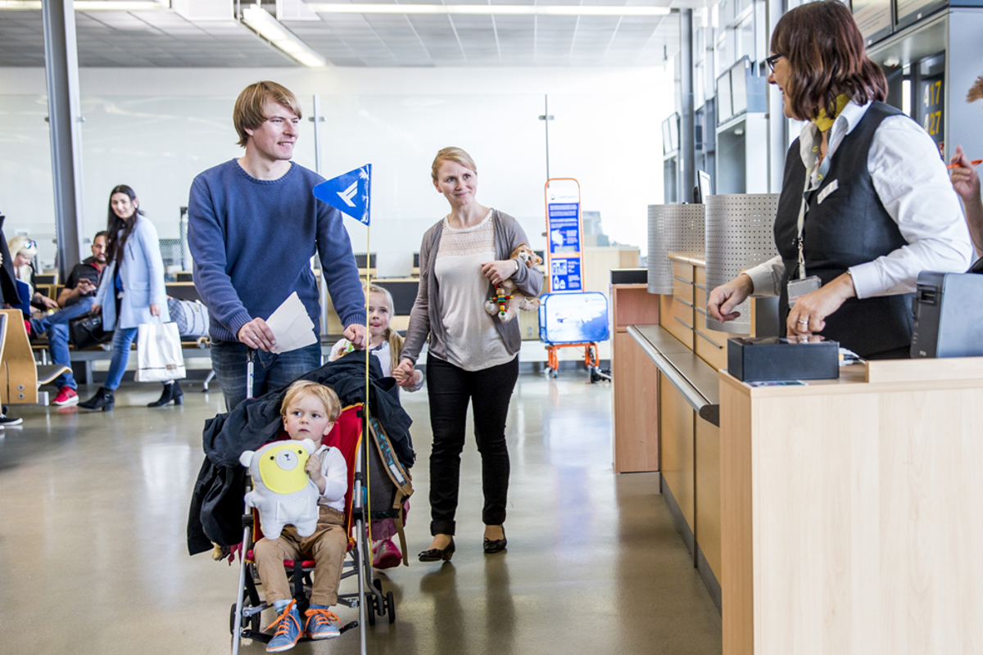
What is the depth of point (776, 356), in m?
1.431
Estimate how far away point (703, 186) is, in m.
3.936
